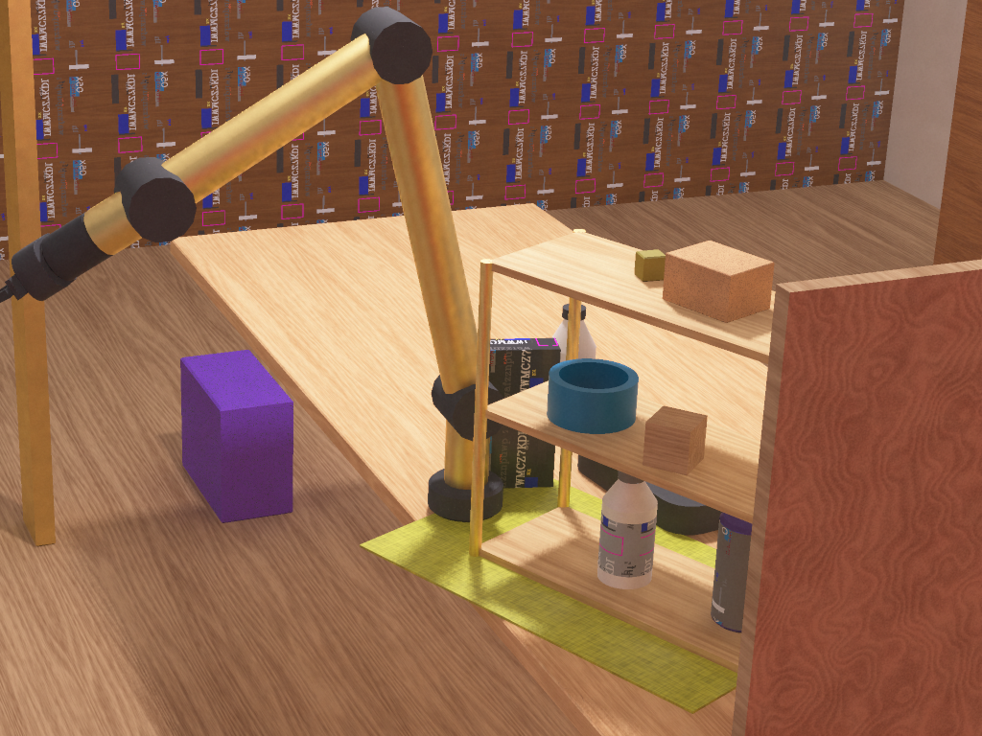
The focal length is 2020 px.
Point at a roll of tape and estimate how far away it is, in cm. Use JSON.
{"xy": [592, 396], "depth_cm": 215.1}
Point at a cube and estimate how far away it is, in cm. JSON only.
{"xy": [674, 440], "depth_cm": 207.2}
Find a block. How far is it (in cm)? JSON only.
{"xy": [649, 265], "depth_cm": 210.8}
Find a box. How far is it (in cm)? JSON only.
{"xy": [717, 281], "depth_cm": 200.5}
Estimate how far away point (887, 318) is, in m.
1.57
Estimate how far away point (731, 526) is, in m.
2.09
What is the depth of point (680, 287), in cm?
204.5
